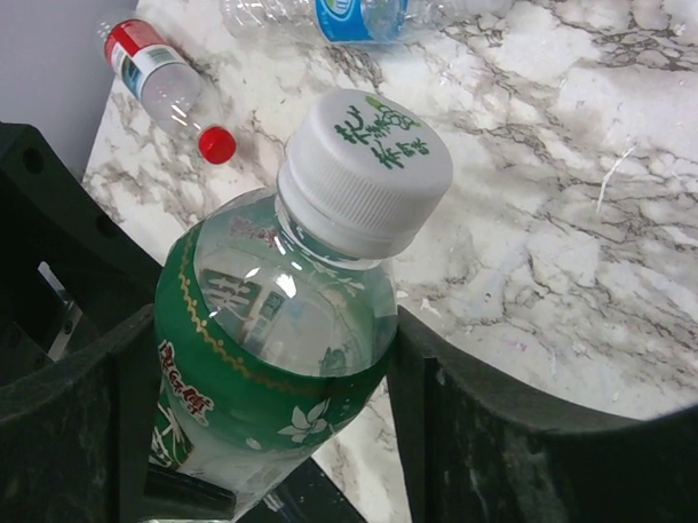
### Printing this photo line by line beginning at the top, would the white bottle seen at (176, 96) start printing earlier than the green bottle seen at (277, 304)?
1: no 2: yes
2

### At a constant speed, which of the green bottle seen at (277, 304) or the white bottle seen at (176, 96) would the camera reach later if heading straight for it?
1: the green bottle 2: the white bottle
2

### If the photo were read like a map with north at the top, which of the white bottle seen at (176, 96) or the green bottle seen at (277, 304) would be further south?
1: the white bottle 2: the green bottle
2

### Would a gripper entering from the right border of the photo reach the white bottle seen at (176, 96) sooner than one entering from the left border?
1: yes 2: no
2

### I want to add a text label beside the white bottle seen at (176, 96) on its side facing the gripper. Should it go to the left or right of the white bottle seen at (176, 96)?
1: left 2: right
2

